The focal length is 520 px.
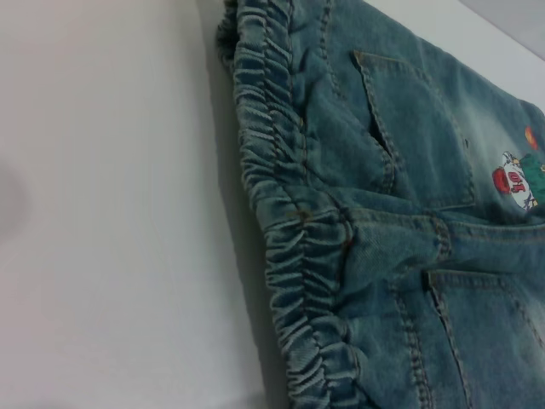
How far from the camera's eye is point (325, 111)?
0.334 metres

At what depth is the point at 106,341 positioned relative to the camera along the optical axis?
212 millimetres

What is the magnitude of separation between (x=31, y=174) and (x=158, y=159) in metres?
0.063

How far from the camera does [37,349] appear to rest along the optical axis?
19.3 cm

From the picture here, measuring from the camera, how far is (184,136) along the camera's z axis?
0.907 feet

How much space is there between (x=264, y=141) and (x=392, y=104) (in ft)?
0.566

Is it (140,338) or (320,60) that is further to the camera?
(320,60)

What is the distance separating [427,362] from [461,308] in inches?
2.49

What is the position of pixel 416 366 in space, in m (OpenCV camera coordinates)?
(0.088, 0.093, 0.305)

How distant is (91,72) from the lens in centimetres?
25.2

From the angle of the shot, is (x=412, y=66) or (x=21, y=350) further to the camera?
(x=412, y=66)

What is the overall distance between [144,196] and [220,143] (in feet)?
0.208

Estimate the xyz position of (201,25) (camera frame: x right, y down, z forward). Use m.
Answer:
(-0.039, -0.110, 0.315)

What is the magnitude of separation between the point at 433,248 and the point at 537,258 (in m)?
0.146

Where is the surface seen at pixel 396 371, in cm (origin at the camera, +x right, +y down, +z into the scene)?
(7.3, 9.2, 29.2)

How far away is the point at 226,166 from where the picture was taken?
0.950 feet

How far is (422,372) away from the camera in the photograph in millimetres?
307

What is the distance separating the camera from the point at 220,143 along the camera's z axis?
293mm

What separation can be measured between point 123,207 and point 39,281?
2.00 inches

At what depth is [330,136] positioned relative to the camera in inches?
12.81

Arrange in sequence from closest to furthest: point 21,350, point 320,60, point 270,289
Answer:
1. point 21,350
2. point 270,289
3. point 320,60

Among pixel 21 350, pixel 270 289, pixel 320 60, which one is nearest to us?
pixel 21 350

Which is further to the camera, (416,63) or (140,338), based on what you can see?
(416,63)
